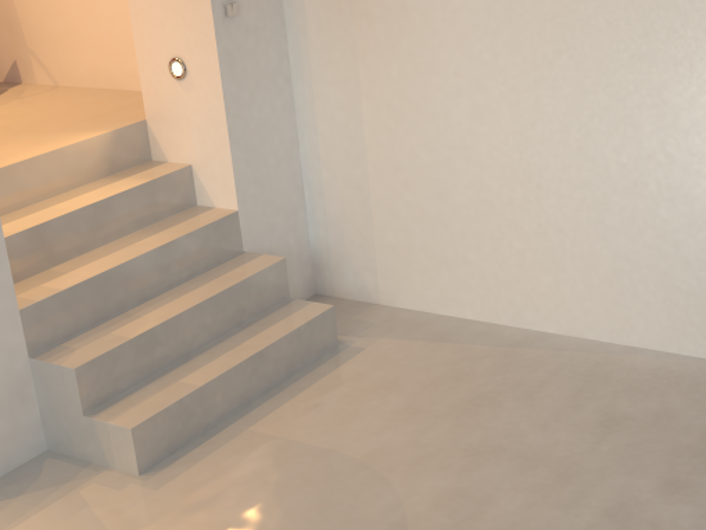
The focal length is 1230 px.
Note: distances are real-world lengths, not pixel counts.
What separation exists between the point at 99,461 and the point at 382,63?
7.12 ft

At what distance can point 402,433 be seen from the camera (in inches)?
188

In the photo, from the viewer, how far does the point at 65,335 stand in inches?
195

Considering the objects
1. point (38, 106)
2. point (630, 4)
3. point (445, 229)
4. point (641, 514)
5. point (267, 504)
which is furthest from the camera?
point (38, 106)

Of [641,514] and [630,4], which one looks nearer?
[641,514]

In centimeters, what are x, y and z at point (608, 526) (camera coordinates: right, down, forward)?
(85, 87, 403)

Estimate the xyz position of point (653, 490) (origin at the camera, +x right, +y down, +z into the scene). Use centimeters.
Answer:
(104, 78, 420)

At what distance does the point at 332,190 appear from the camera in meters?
6.03

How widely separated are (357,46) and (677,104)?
155cm

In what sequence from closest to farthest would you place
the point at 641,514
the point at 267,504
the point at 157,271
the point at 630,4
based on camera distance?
the point at 641,514 → the point at 267,504 → the point at 630,4 → the point at 157,271

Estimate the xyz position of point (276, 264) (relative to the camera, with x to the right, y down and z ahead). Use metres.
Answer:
(-0.34, 0.00, 5.61)

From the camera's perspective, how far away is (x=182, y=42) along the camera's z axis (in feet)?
18.3

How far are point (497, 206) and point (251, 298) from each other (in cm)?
117

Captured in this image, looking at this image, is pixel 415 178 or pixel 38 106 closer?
pixel 415 178

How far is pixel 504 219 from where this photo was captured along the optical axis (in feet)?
18.1

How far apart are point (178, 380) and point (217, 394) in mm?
164

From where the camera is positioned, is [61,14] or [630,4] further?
[61,14]

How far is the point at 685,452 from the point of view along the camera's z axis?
4.43m

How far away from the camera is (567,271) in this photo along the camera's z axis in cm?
540

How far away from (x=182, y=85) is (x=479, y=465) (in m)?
2.31

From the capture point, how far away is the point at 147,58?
574cm

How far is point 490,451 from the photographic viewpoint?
180 inches

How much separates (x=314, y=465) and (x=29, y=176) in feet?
6.01
